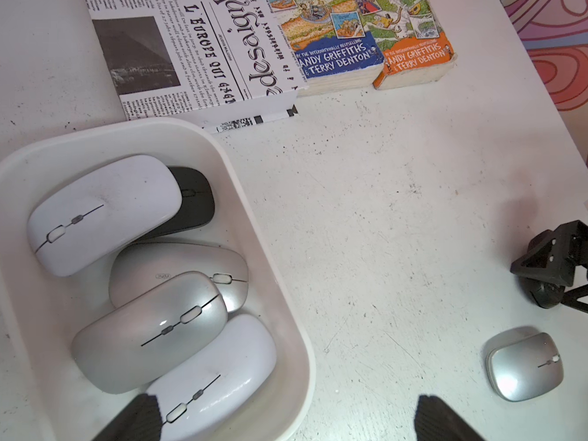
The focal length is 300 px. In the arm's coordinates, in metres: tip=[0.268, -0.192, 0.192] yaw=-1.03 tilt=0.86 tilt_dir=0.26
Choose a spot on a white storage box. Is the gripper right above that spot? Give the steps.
White storage box: at (10, 200)
Where the gripper would land: (238, 380)
Gap right in the picture ≈ -0.167 m
Gap up in the picture ≈ 0.113 m
Picture right, in the arm's axes = (cos(yaw), sin(yaw)) = (cos(-1.03), sin(-1.03)) = (0.515, -0.857)
Picture up, in the arm's axes = (-sin(yaw), cos(yaw)) = (0.857, 0.515)
Move = gap right * picture right + gap up * picture up = -0.167 * (0.515, -0.857) + 0.113 * (0.857, 0.515) = (0.011, 0.201) m
Goal = tip + move = (0.268, -0.192) + (0.011, 0.201) = (0.279, 0.009) m
Distance to move = sqrt(0.011^2 + 0.201^2) = 0.201 m
Lined up (within 0.02 m)? 0.201 >= 0.02, so no
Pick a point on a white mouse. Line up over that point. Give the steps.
White mouse: at (200, 392)
Where the gripper would land: (238, 380)
Gap right in the picture ≈ -0.028 m
Gap up in the picture ≈ -0.008 m
Picture right, in the arm's axes = (cos(yaw), sin(yaw)) = (cos(-1.03), sin(-1.03)) = (0.515, -0.857)
Picture up, in the arm's axes = (-sin(yaw), cos(yaw)) = (0.857, 0.515)
Move = gap right * picture right + gap up * picture up = -0.028 * (0.515, -0.857) + (-0.008) * (0.857, 0.515) = (-0.021, 0.020) m
Goal = tip + move = (0.268, -0.192) + (-0.021, 0.020) = (0.247, -0.172) m
Distance to move = sqrt((-0.021)^2 + 0.020^2) = 0.029 m
Lined up before the move (within 0.02 m)? 0.029 >= 0.02, so no
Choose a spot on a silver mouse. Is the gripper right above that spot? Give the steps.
Silver mouse: at (523, 365)
Where the gripper would land: (238, 380)
Gap right in the picture ≈ 0.314 m
Gap up in the picture ≈ 0.008 m
Picture right, in the arm's axes = (cos(yaw), sin(yaw)) = (cos(-1.03), sin(-1.03)) = (0.515, -0.857)
Picture up, in the arm's axes = (-sin(yaw), cos(yaw)) = (0.857, 0.515)
Move = gap right * picture right + gap up * picture up = 0.314 * (0.515, -0.857) + 0.008 * (0.857, 0.515) = (0.169, -0.265) m
Goal = tip + move = (0.268, -0.192) + (0.169, -0.265) = (0.437, -0.457) m
Distance to move = sqrt(0.169^2 + (-0.265)^2) = 0.314 m
Lined up (within 0.02 m)? 0.314 >= 0.02, so no
